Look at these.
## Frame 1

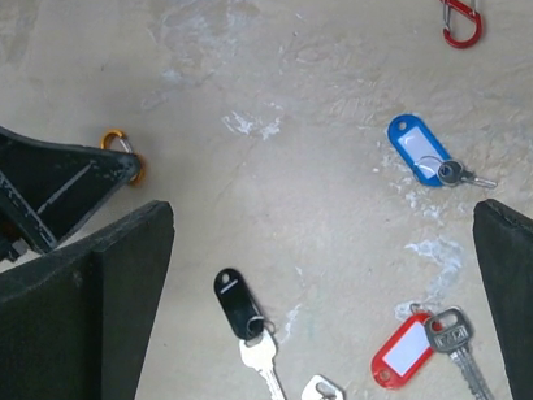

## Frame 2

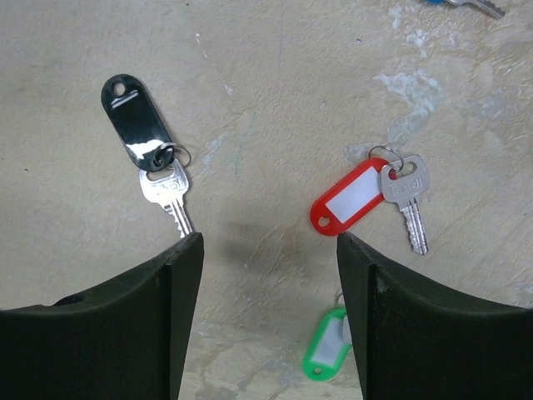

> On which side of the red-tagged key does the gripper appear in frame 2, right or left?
Left.
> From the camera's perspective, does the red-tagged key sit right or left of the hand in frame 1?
Right.
